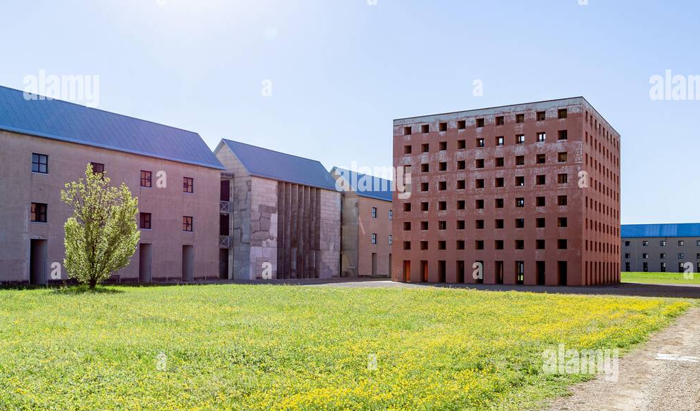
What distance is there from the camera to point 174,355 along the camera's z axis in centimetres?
1306

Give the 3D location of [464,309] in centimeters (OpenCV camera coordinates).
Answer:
(486, 439, 2514)

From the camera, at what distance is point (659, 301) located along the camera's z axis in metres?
32.6

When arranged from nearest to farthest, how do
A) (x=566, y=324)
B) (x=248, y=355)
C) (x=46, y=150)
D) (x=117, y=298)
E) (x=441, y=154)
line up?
(x=248, y=355) → (x=566, y=324) → (x=117, y=298) → (x=46, y=150) → (x=441, y=154)

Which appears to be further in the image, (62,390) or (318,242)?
(318,242)

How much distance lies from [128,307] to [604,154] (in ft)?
178

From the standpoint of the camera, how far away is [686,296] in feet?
124

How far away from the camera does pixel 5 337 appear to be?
15762mm

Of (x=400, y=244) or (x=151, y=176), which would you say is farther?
(x=400, y=244)

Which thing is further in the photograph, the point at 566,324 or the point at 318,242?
the point at 318,242

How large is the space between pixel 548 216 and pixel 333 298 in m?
32.2

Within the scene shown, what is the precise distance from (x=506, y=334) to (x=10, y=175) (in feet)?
120

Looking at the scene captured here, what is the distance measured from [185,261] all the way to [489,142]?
31.5 m

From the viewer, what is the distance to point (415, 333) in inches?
677

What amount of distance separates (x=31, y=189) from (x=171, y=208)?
38.1ft

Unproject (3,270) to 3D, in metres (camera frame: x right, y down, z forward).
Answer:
(-22.54, 4.26, 39.96)

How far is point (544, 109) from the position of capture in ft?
189

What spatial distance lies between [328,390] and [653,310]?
865 inches

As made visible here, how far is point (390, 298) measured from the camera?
31663mm

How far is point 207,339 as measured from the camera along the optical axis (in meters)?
15.5

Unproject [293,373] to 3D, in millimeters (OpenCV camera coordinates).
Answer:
(-1038, 3098, 11090)

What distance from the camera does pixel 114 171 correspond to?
156 ft

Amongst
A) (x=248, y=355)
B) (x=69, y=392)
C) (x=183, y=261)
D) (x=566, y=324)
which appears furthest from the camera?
(x=183, y=261)
